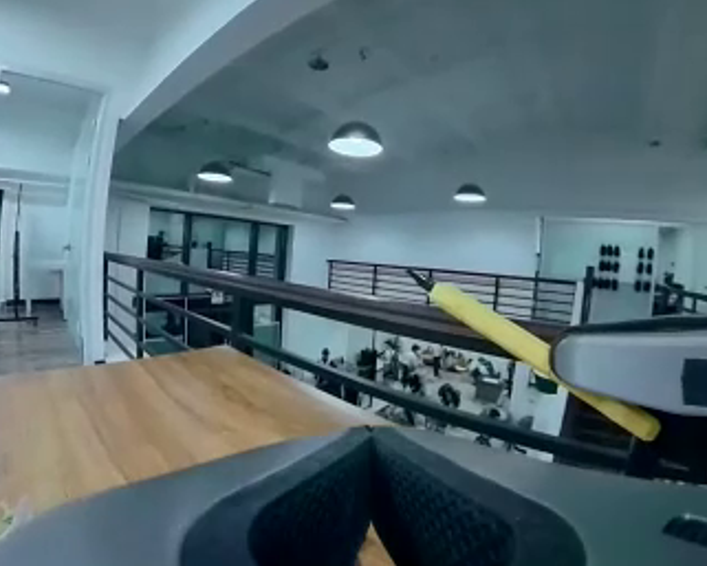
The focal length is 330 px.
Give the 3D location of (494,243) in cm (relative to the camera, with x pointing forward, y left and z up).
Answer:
(561.8, -251.1, 70.2)

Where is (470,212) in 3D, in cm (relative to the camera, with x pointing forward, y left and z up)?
(576.0, -211.9, 128.0)

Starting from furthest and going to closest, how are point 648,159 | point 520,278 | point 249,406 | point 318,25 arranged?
point 520,278
point 648,159
point 318,25
point 249,406

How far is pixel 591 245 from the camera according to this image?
510.2 cm

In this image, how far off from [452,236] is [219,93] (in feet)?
14.825

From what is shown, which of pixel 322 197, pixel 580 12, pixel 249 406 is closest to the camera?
pixel 249 406

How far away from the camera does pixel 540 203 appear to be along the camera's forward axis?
483.1 cm

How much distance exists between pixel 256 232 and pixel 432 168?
11.858 feet

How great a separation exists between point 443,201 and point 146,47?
4872 millimetres

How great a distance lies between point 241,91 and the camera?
3.978 meters

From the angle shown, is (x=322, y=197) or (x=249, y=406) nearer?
(x=249, y=406)

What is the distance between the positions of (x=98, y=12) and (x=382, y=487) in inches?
142.38

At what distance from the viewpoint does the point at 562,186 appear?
15.019 feet

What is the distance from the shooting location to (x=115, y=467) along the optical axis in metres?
0.402

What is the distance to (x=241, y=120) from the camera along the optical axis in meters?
4.881

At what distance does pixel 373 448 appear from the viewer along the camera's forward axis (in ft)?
0.327

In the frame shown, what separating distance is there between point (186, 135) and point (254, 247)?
8.173 ft

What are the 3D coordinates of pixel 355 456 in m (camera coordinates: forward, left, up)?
(0.095, 0.000, -0.053)

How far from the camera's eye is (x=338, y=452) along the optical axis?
92mm

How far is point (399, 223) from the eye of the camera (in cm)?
642.5

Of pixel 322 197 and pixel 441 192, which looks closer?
pixel 441 192

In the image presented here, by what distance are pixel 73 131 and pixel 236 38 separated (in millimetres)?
2615

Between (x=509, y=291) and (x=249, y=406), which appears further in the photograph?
(x=509, y=291)
